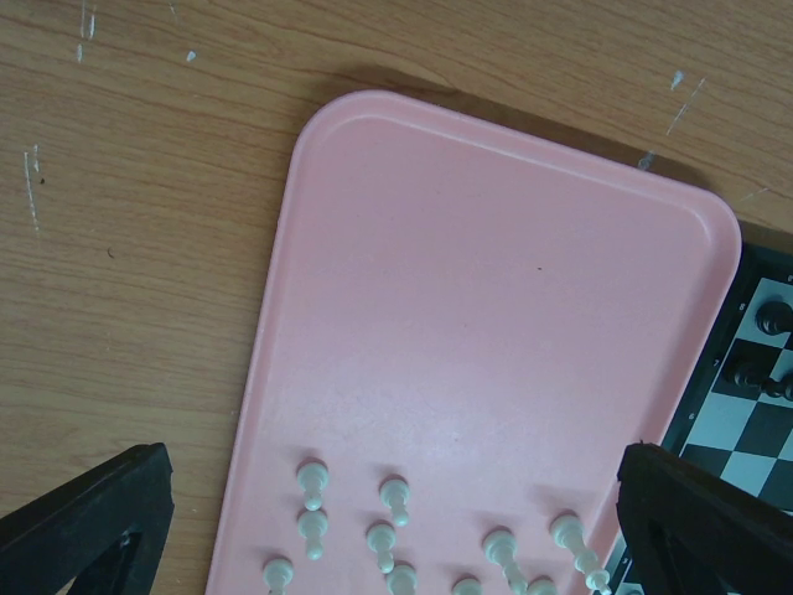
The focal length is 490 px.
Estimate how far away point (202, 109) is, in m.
0.194
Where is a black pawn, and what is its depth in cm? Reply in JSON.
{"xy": [775, 315], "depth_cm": 24.4}
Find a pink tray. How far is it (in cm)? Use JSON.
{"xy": [493, 298], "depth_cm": 23.6}
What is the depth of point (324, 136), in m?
0.200
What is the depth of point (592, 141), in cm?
22.4
